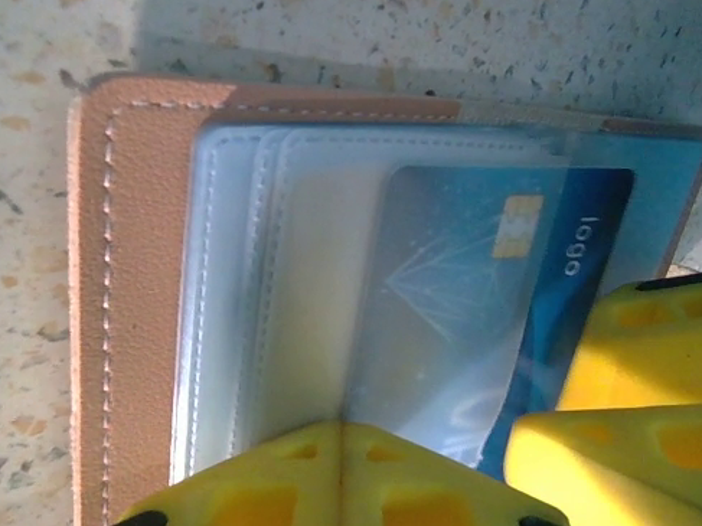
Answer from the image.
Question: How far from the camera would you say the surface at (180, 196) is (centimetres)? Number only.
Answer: 6.8

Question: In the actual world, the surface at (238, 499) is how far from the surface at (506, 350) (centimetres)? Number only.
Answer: 6.5

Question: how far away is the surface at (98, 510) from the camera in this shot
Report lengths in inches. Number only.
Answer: 3.1

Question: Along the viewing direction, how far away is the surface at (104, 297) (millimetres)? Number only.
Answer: 68

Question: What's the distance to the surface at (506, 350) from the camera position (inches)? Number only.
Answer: 4.6

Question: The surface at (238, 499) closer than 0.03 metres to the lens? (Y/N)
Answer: N

